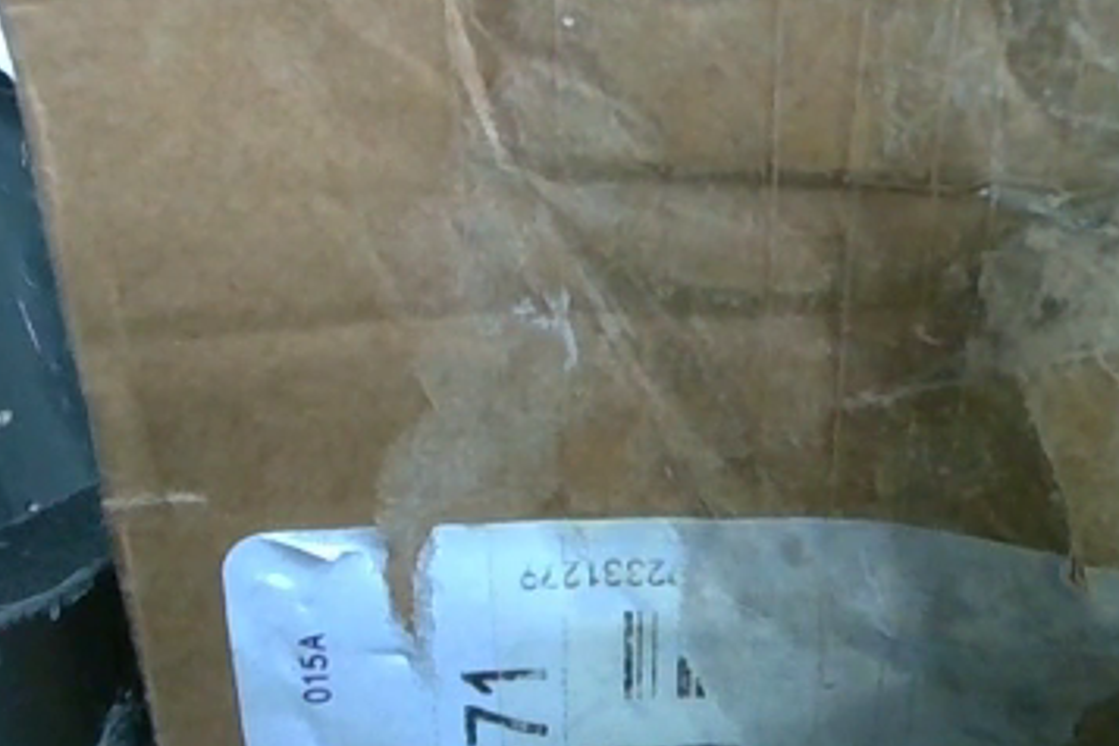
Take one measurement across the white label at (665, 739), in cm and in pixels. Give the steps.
Actual size ≈ 5.1 cm
Edge pixels: (246, 739), (1073, 739)
Size in the image = 1073 - 246 = 827 px
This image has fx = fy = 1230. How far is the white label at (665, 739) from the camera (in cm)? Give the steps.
Depth = focal length × actual size / size in the image = 1230 × 5.1 / 827 = 7.6 cm
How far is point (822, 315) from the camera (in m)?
0.069
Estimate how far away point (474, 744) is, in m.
0.075
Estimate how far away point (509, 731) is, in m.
0.075
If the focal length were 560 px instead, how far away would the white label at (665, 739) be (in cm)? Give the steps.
Depth = focal length × actual size / size in the image = 560 × 5.1 / 827 = 3.5 cm
